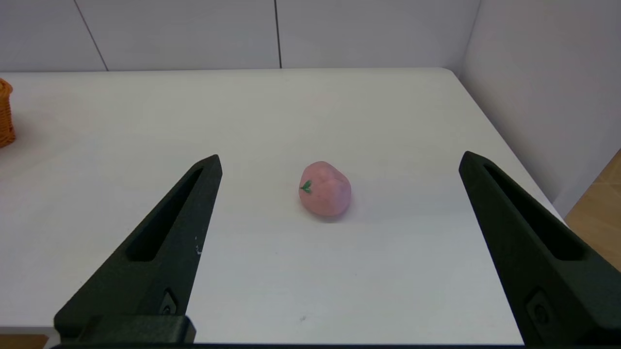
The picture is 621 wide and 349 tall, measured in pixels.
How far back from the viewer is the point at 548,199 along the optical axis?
403 mm

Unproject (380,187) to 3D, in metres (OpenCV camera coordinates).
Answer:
(0.082, 0.013, 0.373)

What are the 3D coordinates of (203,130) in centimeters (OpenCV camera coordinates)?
(-16.8, -7.1, 48.7)

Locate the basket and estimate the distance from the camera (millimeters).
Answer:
[5, 114], 449 millimeters

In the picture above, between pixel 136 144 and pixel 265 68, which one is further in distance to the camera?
pixel 265 68

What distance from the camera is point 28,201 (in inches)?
14.70

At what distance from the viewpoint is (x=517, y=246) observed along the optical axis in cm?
8.6

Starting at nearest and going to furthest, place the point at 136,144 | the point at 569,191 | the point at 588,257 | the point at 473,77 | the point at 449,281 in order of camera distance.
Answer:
the point at 588,257, the point at 449,281, the point at 569,191, the point at 136,144, the point at 473,77

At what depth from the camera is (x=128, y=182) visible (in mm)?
395

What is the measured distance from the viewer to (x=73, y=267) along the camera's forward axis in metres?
0.300

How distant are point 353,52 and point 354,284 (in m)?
0.508

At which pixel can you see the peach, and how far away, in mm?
(325, 189), 308 mm

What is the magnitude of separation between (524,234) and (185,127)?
0.496 m

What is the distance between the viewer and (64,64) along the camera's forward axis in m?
0.689

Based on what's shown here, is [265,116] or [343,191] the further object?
[265,116]

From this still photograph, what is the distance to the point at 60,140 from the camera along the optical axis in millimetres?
479

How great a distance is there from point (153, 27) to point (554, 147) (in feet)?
2.359

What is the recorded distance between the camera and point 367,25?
60.5cm

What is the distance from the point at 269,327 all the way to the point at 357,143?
0.905 feet
